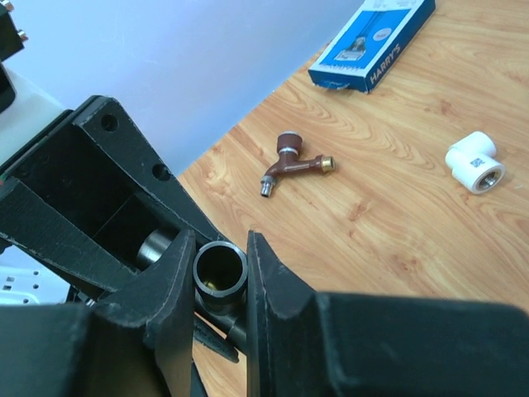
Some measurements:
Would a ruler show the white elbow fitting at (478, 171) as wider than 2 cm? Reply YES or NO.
YES
